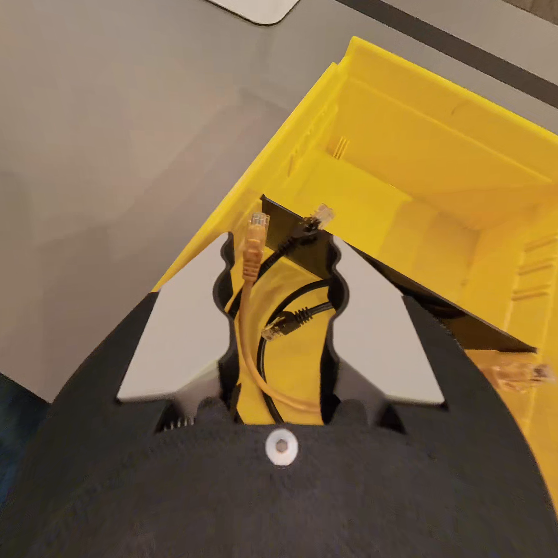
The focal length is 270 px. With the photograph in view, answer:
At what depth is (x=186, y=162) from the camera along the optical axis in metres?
0.265

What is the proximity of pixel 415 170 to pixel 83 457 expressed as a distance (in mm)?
296

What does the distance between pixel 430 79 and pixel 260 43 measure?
24.3 cm

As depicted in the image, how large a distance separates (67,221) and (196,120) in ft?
0.528

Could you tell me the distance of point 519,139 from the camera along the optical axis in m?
0.192

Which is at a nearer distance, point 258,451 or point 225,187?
point 258,451

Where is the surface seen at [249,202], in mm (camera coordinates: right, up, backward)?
(-18, 49, -164)

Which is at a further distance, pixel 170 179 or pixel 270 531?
pixel 170 179

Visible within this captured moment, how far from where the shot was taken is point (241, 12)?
327 mm

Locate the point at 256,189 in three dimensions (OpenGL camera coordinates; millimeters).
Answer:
(-14, 57, -163)

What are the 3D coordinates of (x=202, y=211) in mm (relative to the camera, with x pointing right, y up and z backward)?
(-73, 66, -253)

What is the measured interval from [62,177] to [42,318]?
131 millimetres

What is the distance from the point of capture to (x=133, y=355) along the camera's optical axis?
72 mm

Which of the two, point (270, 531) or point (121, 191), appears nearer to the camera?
point (270, 531)

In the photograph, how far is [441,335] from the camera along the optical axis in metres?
0.079

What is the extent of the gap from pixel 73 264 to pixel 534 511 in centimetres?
28.6

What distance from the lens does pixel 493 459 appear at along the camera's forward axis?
5.4 centimetres

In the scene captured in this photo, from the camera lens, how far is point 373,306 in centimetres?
8.8

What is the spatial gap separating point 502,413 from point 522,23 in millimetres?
634

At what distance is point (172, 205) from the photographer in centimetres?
25.1

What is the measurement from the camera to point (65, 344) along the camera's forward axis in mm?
211
